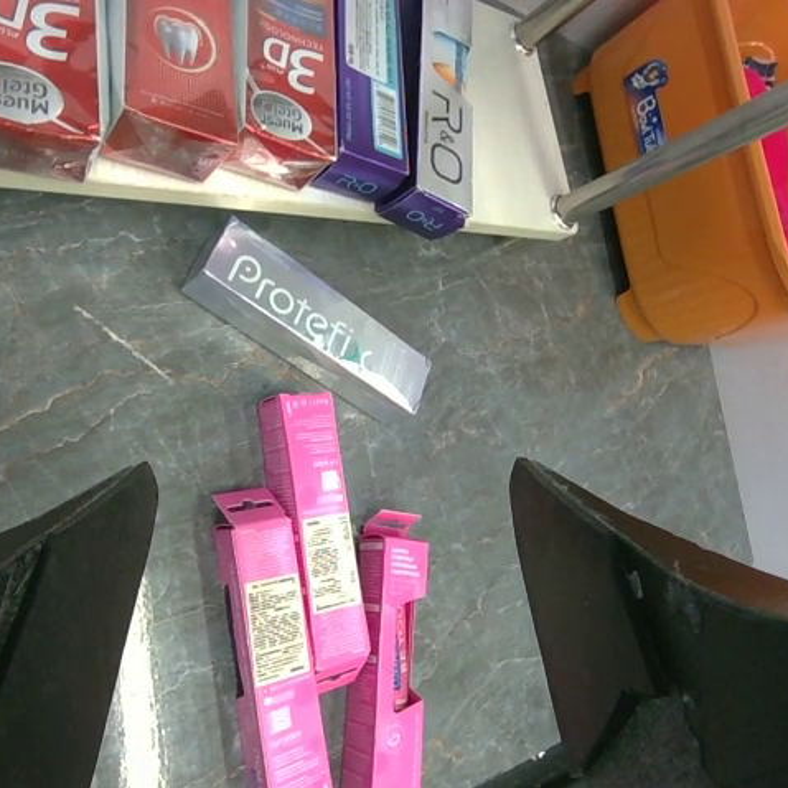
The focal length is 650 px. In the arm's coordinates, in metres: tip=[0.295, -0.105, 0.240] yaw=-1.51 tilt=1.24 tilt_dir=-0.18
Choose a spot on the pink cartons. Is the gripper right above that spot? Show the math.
Pink cartons: pixel (314, 595)
Spot straight below the gripper: (82, 539)
Error right in the picture ~ 0.122 m
Error up in the picture ~ -0.028 m
Picture right, in the arm's axes = (cos(yaw), sin(yaw)) = (cos(-1.51), sin(-1.51)) = (0.061, -0.998)
Picture up, in the arm's axes = (-sin(yaw), cos(yaw)) = (0.998, 0.061)
Move = error right * picture right + error up * picture up = 0.122 * (0.061, -0.998) + (-0.028) * (0.998, 0.061) = (-0.021, -0.123) m
New position = tip + move = (0.295, -0.105) + (-0.021, -0.123) = (0.274, -0.228) m
Distance to move = sqrt((-0.021)**2 + (-0.123)**2) = 0.125 m
Lined up (within 0.02 m)? 0.125 >= 0.02, so no
